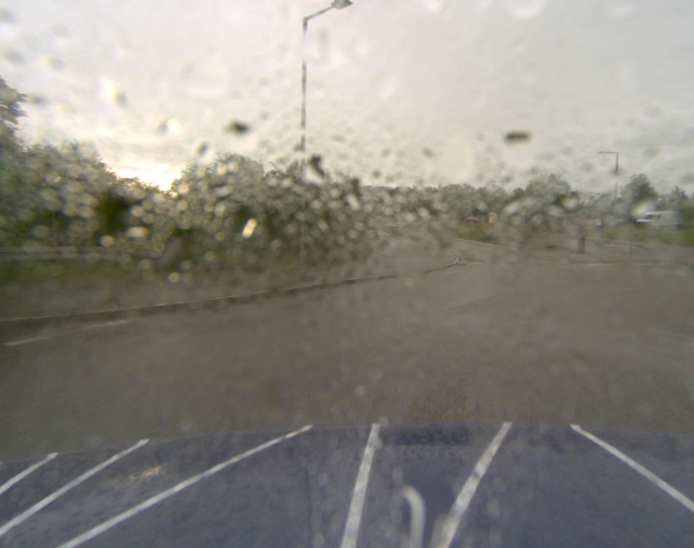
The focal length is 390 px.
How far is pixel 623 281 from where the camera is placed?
10628mm

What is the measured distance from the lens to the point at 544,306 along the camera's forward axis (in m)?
7.76

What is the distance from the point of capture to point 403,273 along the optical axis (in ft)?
42.3

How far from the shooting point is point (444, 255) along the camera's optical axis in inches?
794

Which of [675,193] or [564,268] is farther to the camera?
[675,193]

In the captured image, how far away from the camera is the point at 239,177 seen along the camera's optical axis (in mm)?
22939

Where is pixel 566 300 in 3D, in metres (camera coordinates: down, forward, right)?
(0.57, 8.36, 4.90)

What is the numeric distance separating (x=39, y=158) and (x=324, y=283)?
15778 millimetres

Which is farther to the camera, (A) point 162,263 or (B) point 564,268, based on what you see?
(B) point 564,268

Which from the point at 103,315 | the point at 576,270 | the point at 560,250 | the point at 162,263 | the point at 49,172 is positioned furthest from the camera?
the point at 560,250

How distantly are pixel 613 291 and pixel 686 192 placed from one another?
56.3 metres

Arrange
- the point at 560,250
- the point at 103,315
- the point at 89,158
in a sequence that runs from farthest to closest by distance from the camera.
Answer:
the point at 560,250 > the point at 89,158 > the point at 103,315

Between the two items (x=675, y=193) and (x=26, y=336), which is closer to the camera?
(x=26, y=336)

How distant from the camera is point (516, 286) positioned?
10314mm

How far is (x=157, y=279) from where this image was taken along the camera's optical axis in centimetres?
1055

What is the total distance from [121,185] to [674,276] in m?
22.0

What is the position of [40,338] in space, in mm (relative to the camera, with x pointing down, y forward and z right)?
(942, 6542, -4687)

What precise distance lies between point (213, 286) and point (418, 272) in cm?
637

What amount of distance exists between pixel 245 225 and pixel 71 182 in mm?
7704

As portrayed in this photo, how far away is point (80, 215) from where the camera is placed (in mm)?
16009

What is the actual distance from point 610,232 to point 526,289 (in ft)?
111

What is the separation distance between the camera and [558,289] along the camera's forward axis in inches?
386

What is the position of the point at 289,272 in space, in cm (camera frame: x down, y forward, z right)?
(-9, 1281, -181)
